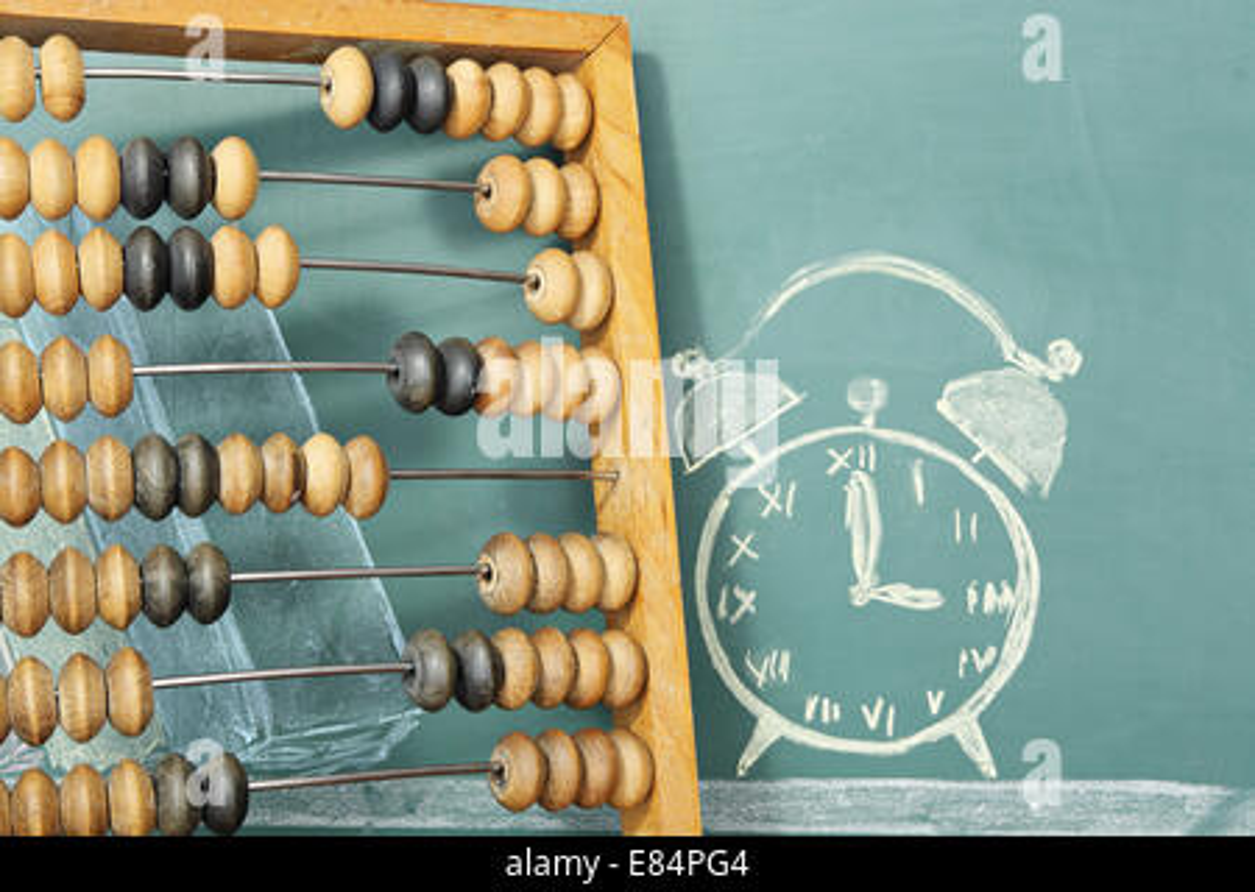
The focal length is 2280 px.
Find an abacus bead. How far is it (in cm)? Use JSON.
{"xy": [129, 692], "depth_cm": 64.2}
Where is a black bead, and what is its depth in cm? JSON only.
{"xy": [143, 177], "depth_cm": 66.1}
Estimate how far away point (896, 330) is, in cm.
75.0
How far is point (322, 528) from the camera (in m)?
0.728
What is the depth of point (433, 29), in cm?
70.5
